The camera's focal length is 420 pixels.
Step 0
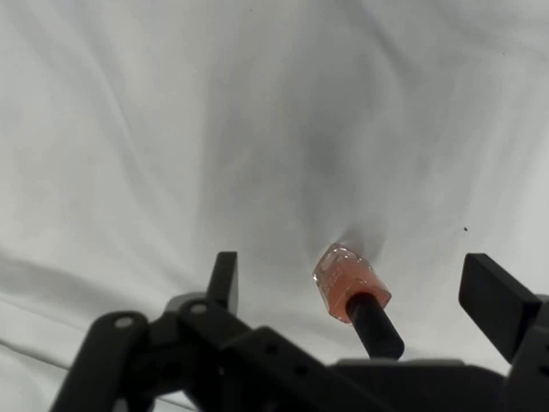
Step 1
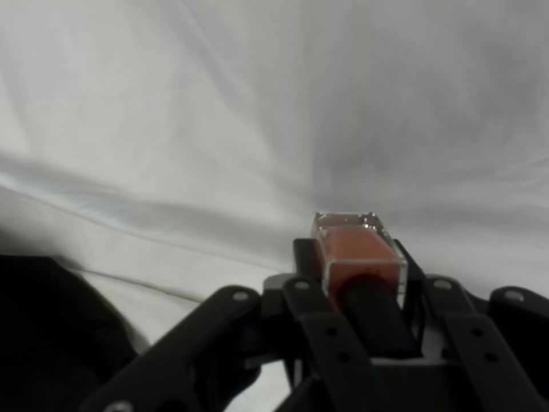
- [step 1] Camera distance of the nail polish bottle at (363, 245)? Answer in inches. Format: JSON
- {"result_in": 5.7}
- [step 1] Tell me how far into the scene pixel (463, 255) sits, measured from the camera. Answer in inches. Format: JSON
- {"result_in": 9.9}
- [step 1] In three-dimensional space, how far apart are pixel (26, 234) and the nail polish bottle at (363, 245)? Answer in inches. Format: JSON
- {"result_in": 8.7}
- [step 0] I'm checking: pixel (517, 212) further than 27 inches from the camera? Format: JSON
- {"result": false}
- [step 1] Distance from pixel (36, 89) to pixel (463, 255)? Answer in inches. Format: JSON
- {"result_in": 10.4}
